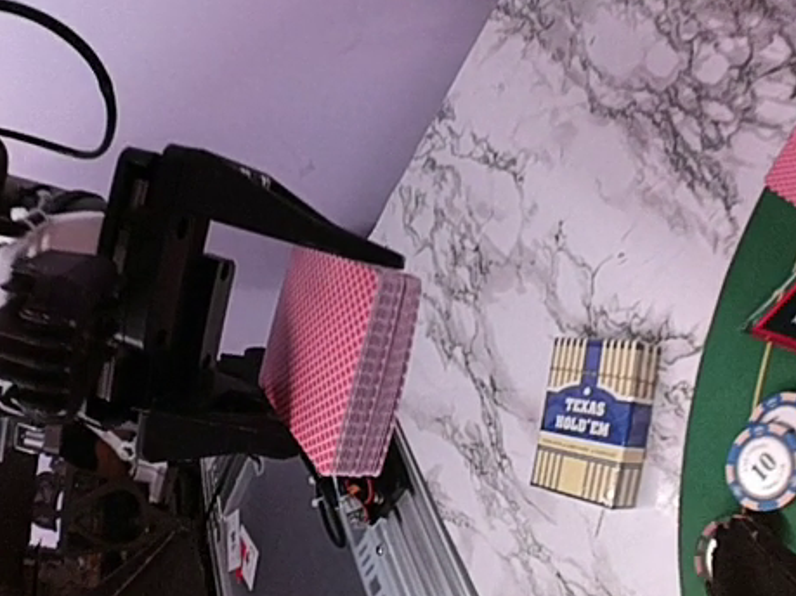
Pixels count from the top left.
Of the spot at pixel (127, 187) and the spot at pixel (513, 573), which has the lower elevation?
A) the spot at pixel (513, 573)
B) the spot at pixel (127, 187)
A
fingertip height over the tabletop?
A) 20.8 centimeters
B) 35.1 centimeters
A
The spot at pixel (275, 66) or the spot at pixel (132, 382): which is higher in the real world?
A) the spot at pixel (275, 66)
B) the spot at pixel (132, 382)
B
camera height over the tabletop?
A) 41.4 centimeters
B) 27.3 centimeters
B
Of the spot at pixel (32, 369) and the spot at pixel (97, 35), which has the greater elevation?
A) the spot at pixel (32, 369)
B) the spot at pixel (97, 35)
B
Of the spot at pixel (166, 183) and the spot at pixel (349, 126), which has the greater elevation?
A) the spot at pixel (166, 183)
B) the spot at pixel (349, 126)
A
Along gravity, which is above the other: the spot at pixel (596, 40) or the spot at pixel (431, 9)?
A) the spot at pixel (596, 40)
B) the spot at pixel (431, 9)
B
